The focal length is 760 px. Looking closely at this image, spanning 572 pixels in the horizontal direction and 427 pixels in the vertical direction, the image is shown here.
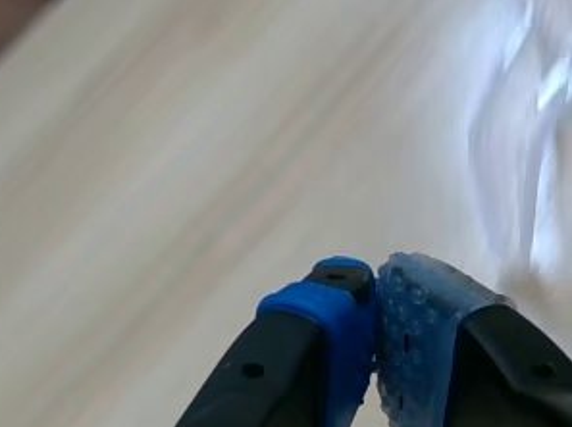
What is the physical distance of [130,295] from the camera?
34.2 centimetres

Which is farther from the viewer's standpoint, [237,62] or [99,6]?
[99,6]

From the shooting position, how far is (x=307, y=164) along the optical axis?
0.338m

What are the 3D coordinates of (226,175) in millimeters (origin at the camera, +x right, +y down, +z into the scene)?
(-27, -17, 352)

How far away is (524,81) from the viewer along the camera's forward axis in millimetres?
314

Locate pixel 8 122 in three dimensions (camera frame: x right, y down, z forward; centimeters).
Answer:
(-15.2, -5.0, 42.5)

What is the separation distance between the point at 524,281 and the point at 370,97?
0.369 feet

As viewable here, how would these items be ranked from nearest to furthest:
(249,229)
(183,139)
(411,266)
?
(411,266) → (249,229) → (183,139)

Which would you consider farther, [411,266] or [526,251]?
[526,251]

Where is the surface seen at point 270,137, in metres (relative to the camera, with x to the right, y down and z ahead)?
(-0.007, -0.035, 0.352)

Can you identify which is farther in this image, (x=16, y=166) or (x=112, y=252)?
(x=16, y=166)

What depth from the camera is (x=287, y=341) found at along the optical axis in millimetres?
94

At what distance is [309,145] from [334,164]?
0.017 m

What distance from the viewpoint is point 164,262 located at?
0.343 m

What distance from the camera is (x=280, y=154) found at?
34.5 centimetres

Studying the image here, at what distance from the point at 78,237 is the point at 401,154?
0.527 ft

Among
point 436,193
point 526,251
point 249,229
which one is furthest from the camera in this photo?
point 249,229

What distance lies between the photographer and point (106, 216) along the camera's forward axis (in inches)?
14.48

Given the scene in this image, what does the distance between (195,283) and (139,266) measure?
0.032m

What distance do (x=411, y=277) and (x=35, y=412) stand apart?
0.884 ft

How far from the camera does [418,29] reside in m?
0.348

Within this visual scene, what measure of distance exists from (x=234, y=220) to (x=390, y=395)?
0.227 metres

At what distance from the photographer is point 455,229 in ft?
0.974
